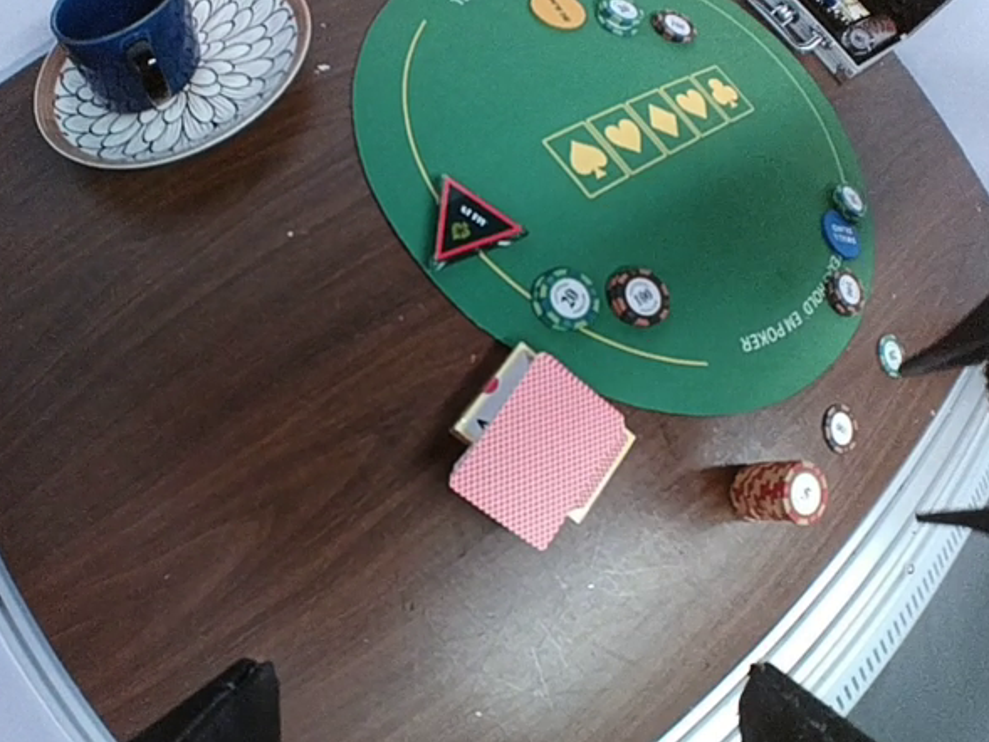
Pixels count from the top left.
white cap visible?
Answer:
No
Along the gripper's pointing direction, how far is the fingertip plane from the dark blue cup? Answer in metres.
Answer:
Approx. 0.228 m
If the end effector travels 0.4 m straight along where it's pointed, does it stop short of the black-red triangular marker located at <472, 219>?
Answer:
No
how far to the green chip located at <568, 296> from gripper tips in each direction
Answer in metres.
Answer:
Right: 0.039 m / up: 0.007 m / forward: 0.289 m
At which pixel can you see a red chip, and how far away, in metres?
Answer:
<637, 296>, 0.361 m
